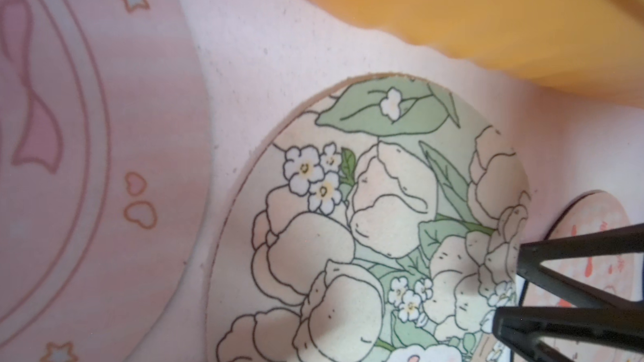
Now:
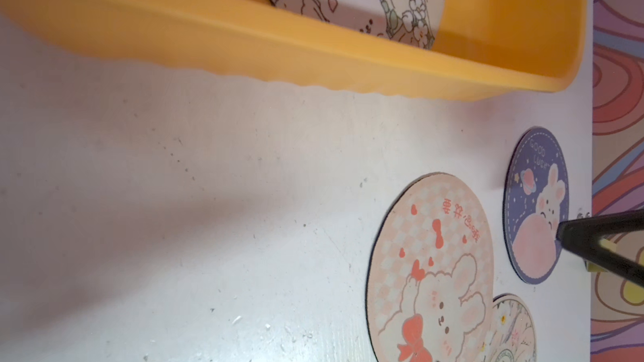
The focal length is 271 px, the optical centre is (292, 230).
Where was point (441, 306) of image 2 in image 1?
hidden
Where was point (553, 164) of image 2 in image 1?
out of view
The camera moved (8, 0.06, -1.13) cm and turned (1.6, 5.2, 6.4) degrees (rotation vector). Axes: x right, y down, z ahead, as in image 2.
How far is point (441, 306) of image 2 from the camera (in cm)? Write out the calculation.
Match in image 1: hidden, so can't triangulate
Estimated depth ≈ 24.3 cm
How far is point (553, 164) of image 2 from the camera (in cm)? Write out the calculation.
Match in image 1: out of view, so can't triangulate
Estimated depth ≈ 34.4 cm
